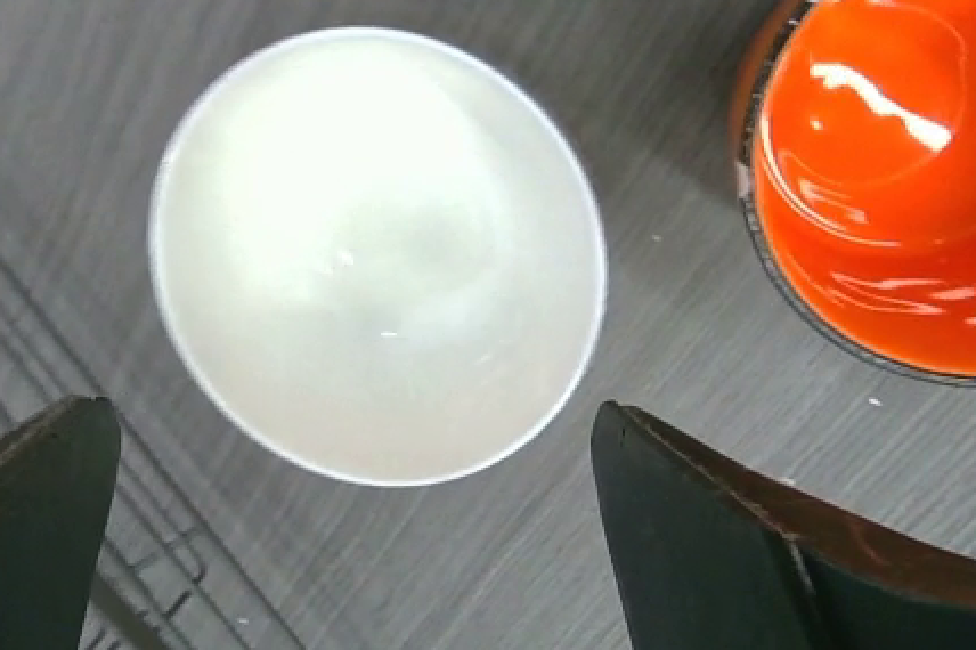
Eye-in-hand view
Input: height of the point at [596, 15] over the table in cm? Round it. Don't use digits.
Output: Zero centimetres.
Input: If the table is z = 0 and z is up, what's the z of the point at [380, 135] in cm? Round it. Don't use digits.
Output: Two centimetres.
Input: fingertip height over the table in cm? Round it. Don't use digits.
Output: Fourteen centimetres.
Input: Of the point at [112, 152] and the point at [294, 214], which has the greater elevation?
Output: The point at [294, 214].
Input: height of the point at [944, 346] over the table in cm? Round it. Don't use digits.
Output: Seven centimetres.
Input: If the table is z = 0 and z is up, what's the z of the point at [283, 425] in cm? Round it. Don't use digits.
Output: Six centimetres.
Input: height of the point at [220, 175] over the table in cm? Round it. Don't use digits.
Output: Five centimetres.
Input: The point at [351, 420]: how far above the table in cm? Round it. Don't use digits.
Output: Five centimetres.
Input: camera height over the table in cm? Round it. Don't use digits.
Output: Twenty-seven centimetres.
